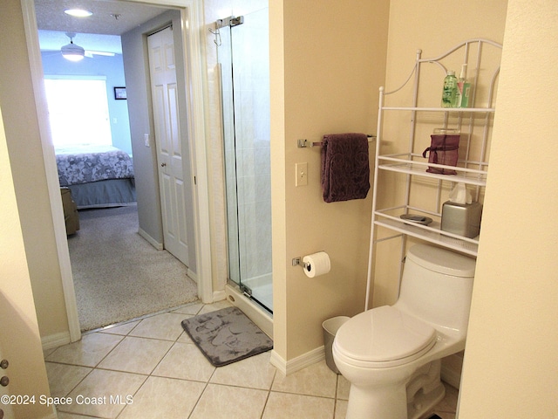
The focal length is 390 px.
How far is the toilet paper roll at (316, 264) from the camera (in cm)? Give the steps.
Endpoints: (303, 269), (330, 261)
Real span ≈ 15.4 cm
Span in pixels = √((330 − 303)² + (269 − 261)²) = 28 px
Distance = focal length × real span / span in pixels = 390 × 15.4 / 28 = 214.5 cm
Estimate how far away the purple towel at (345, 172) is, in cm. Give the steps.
Endpoints: (345, 133), (345, 201)
Real span ≈ 35.1 cm
Span in pixels = 201 − 133 = 68 px
Distance = focal length × real span / span in pixels = 390 × 35.1 / 68 = 201.3 cm
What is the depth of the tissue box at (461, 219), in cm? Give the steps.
Endpoints: (441, 219), (481, 219)
Real span ≈ 17.7 cm
Span in pixels = 481 − 441 = 40 px
Distance = focal length × real span / span in pixels = 390 × 17.7 / 40 = 172.6 cm
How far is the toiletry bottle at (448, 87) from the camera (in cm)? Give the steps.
Endpoints: (451, 70), (448, 108)
Real span ≈ 16.7 cm
Span in pixels = √((451 − 448)² + (108 − 70)²) = 38 px
Distance = focal length × real span / span in pixels = 390 × 16.7 / 38 = 171.4 cm
